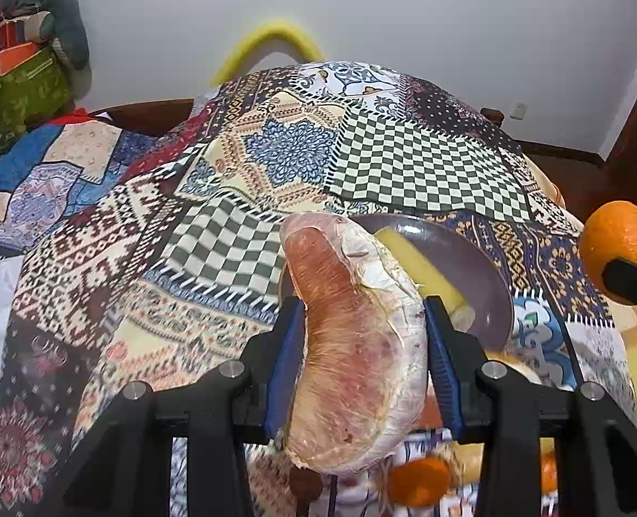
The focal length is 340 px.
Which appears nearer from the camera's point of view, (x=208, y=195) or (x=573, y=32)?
(x=208, y=195)

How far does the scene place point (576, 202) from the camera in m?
1.355

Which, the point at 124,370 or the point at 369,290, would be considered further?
the point at 124,370

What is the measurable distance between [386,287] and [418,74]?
1480mm

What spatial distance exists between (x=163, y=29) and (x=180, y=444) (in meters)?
1.436

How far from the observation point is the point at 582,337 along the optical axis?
0.236m

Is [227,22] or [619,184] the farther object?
[619,184]

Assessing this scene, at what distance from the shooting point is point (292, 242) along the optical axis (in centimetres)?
13.2

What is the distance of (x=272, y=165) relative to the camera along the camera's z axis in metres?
0.386

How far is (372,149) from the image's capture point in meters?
0.433

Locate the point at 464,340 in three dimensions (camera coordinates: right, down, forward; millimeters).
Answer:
(41, 24, 88)

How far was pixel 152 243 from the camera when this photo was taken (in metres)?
0.285

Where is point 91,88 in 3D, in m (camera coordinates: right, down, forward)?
(-1.093, -0.728, 1.160)

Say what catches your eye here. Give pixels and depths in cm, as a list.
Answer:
- small tangerine (417,481): 15.3 cm
- patchwork quilt (282,152): 40.7 cm
- peeled pink pomelo wedge (359,349): 10.4 cm
- dark plate (485,284): 27.2 cm
- dark small fruit (307,484): 17.0 cm

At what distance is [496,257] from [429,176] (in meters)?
0.153

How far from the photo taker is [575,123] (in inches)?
57.17

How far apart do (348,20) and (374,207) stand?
1129mm

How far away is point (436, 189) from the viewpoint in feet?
1.271
